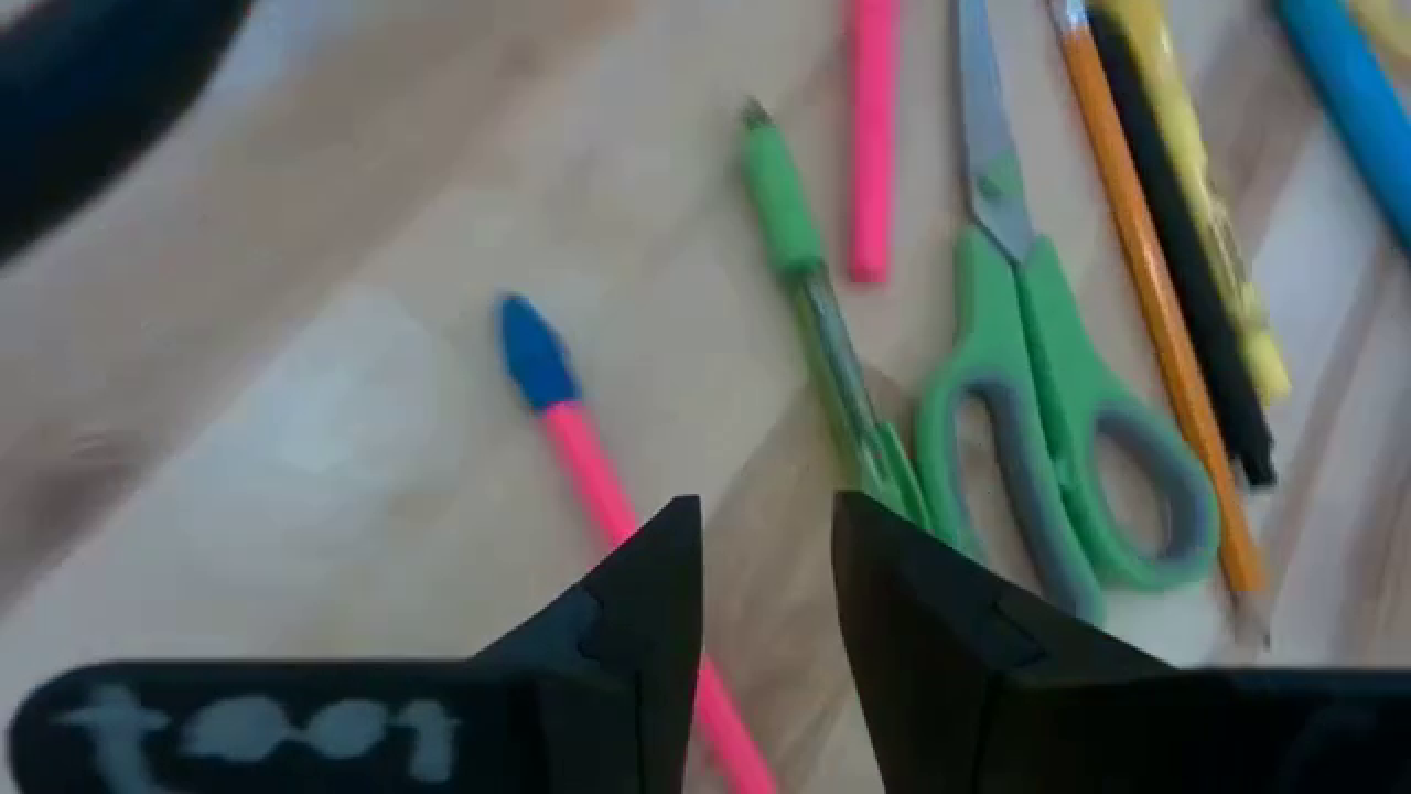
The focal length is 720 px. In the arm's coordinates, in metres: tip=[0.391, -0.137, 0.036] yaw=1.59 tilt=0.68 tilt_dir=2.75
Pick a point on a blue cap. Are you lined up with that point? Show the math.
Blue cap: pixel (536, 356)
Where the gripper would land if lowered vertically: (700, 547)
Gap right in the picture ≈ -0.035 m
Gap up in the picture ≈ 0.036 m
Picture right, in the arm's axes = (cos(yaw), sin(yaw)) = (cos(1.59), sin(1.59)) = (-0.019, 1.000)
Picture up, in the arm's axes = (-sin(yaw), cos(yaw)) = (-1.000, -0.019)
Move = gap right × picture right + gap up × picture up = -0.035 × (-0.019, 1.000) + 0.036 × (-1.000, -0.019) = (-0.035, -0.036) m
Goal = tip + move = (0.391, -0.137) + (-0.035, -0.036) = (0.356, -0.173) m
Length of the move = √((-0.035)² + (-0.036)²) = 0.050 m
Lined up (within 0.02 m)? 0.050 ≥ 0.02, so no
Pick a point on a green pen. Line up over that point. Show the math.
Green pen: pixel (812, 298)
Where the gripper would land if lowered vertically: (700, 547)
Gap right in the picture ≈ 0.024 m
Gap up in the picture ≈ 0.055 m
Picture right, in the arm's axes = (cos(yaw), sin(yaw)) = (cos(1.59), sin(1.59)) = (-0.019, 1.000)
Picture up, in the arm's axes = (-sin(yaw), cos(yaw)) = (-1.000, -0.019)
Move = gap right × picture right + gap up × picture up = 0.024 × (-0.019, 1.000) + 0.055 × (-1.000, -0.019) = (-0.055, 0.023) m
Goal = tip + move = (0.391, -0.137) + (-0.055, 0.023) = (0.336, -0.114) m
Length of the move = √((-0.055)² + 0.023²) = 0.060 m
Already lined up (within 0.02 m)? 0.060 ≥ 0.02, so no
